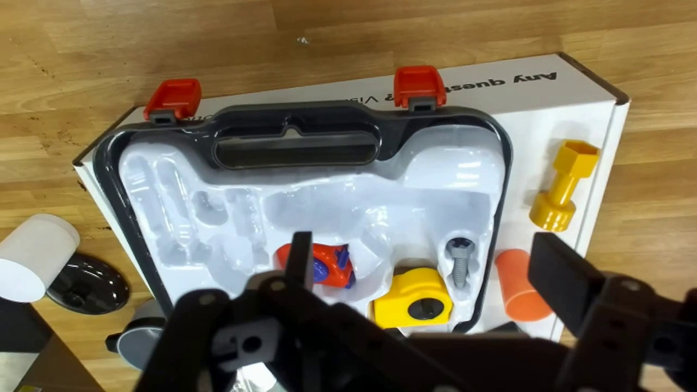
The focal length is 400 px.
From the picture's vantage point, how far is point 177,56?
39.0 cm

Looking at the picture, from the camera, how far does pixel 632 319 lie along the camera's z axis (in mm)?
93

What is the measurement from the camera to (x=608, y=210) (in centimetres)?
49.1

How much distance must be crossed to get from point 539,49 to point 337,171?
24.7cm

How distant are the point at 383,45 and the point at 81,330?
0.665m

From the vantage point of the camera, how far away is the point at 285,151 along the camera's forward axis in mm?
273

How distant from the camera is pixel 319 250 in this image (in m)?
0.313

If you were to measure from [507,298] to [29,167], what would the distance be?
1.772ft

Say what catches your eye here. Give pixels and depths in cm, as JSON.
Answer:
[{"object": "grey screw", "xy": [459, 264], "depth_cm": 31.0}, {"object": "red toy", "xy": [331, 256], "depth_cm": 31.6}, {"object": "yellow tape measure", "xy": [413, 296], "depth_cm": 33.2}]

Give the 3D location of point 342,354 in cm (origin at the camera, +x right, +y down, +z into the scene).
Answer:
(-0.1, 3.3, 8.3)

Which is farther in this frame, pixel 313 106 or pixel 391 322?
pixel 391 322

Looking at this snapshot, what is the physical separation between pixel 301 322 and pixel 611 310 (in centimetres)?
7.4

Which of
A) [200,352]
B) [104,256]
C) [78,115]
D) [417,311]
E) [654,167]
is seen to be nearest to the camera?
[200,352]

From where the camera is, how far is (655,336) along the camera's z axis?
11.3cm

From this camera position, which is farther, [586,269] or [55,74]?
[55,74]

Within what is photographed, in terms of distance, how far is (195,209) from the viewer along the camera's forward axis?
29.8 cm

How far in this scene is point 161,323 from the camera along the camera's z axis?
55.8 centimetres

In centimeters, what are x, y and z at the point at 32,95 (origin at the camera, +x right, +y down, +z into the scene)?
(-32.9, -10.7, 41.7)
